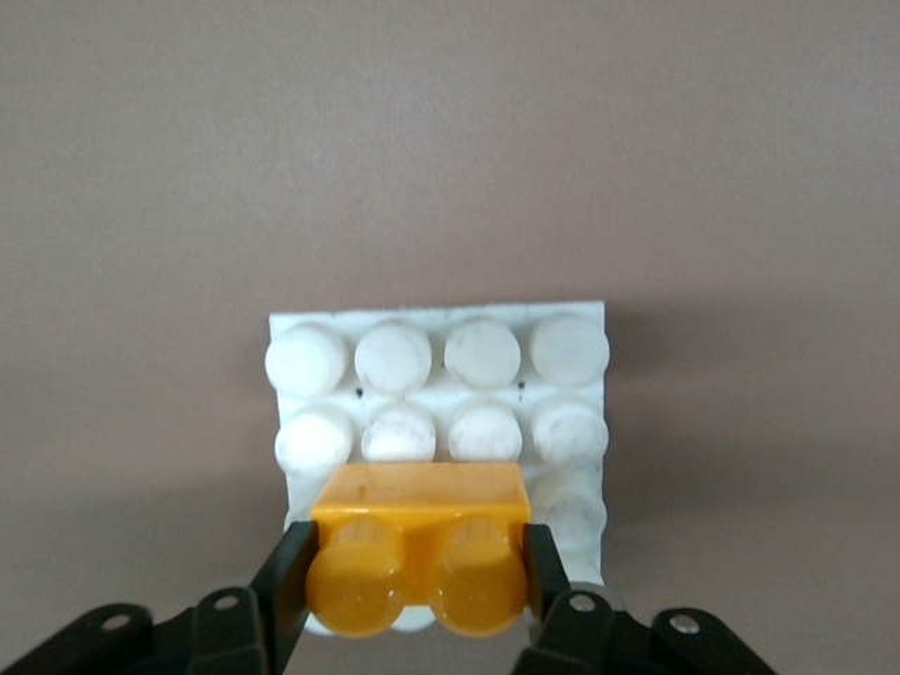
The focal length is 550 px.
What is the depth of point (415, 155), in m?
0.202
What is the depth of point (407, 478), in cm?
17.2
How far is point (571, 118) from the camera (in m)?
0.199
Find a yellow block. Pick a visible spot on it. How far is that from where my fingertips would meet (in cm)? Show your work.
Where the fingertips would meet: pixel (420, 549), depth ≈ 16.4 cm
Yellow block: pixel (411, 533), depth ≈ 15.3 cm
Forward = object depth - fingertip depth = 15.3 - 16.4 = -1.1 cm
Right of the fingertips ≈ -0.2 cm
Down from the fingertips ≈ -0.9 cm
Distance = √(forward² + right² + down²) = √((-1.1)² + (-0.2)² + (-0.9)²) = 1.4 cm
